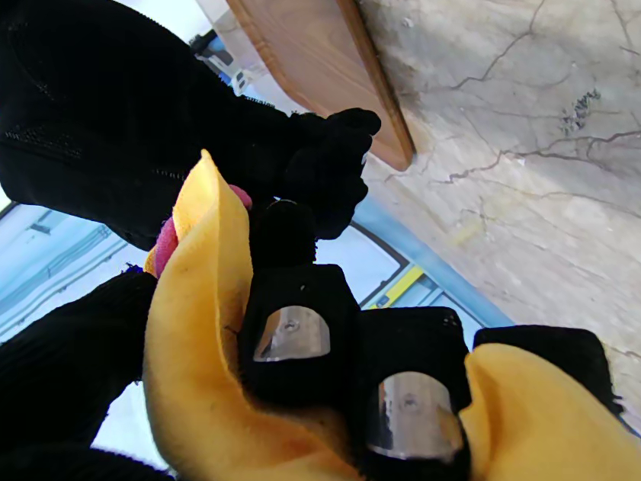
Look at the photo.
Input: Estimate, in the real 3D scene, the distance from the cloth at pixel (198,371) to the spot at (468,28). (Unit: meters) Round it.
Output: 0.21 meters
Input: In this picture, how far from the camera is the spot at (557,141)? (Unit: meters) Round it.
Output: 0.21 meters
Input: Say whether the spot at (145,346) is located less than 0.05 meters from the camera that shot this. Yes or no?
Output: No
